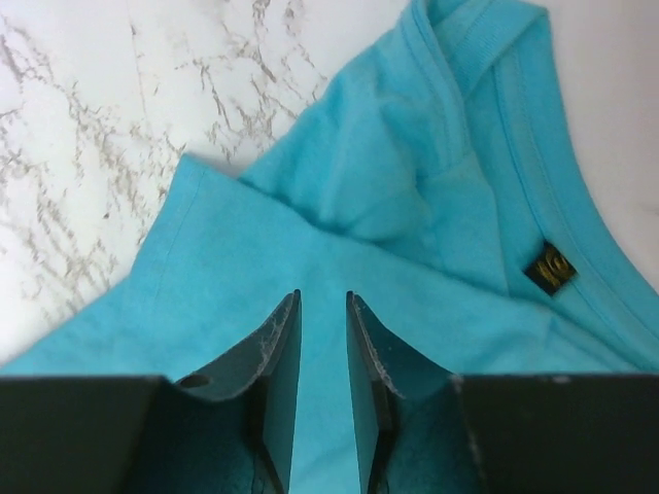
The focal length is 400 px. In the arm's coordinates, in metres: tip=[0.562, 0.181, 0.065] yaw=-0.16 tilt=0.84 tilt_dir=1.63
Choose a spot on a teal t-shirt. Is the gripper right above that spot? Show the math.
Teal t-shirt: at (413, 192)
Where the gripper would land: (339, 291)
Offset right in the picture ≈ 0.033 m
Offset up in the picture ≈ 0.042 m
Picture right, in the arm's axes = (cos(yaw), sin(yaw)) = (cos(-0.16), sin(-0.16)) = (0.987, -0.159)
Picture up, in the arm's axes = (-sin(yaw), cos(yaw)) = (0.159, 0.987)
Move = offset right · picture right + offset up · picture up = 0.033 · (0.987, -0.159) + 0.042 · (0.159, 0.987) = (0.039, 0.036) m
Target = tip + move = (0.562, 0.181) + (0.039, 0.036) = (0.601, 0.217) m
Distance to move = √(0.039² + 0.036²) = 0.053 m
Lined up (within 0.02 m)? 0.053 ≥ 0.02, so no
